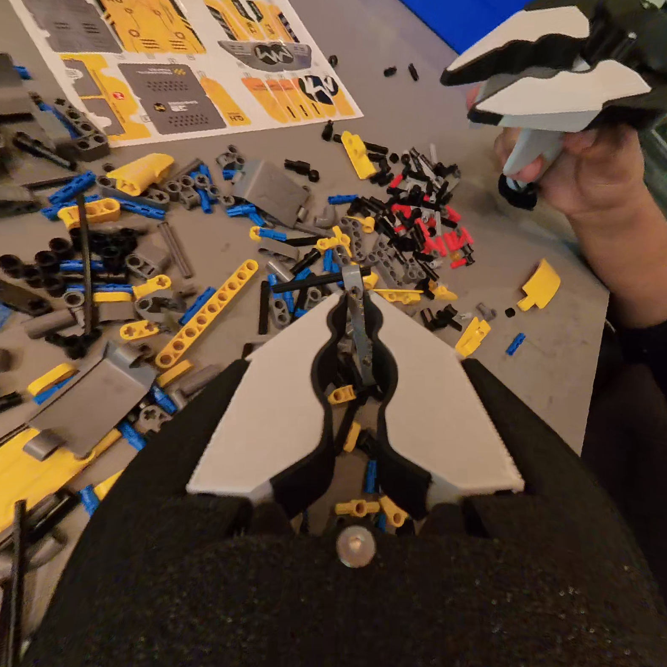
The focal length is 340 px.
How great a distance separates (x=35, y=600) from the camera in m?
0.12

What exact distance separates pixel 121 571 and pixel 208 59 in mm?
289

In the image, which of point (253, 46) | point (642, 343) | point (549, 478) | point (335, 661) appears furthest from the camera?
point (642, 343)

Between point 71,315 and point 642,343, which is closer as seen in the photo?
point 71,315

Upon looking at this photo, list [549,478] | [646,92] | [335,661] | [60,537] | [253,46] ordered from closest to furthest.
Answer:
[335,661], [549,478], [60,537], [646,92], [253,46]

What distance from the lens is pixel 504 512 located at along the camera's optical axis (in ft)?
0.19

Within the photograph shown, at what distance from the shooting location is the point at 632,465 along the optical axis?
24.9cm

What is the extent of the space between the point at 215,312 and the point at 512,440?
149 mm

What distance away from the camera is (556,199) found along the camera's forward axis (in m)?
0.28

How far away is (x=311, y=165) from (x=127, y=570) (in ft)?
0.79

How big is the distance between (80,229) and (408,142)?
0.25 meters

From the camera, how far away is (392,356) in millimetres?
97

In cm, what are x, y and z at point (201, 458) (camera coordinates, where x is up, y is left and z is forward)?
(-2.5, 2.6, 7.2)

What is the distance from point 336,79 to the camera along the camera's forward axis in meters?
0.28

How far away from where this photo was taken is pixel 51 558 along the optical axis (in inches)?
5.07

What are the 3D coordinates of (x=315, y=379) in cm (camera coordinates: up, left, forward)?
(-1.2, 0.4, 9.0)

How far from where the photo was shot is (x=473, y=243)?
0.28 metres

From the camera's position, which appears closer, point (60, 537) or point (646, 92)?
point (60, 537)

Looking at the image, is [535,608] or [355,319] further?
[355,319]

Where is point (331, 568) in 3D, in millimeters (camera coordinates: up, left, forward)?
(-34, 0, 50)

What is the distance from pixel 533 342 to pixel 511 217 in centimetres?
12.9

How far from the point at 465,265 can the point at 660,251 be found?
22.4cm

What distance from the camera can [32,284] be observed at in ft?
0.50
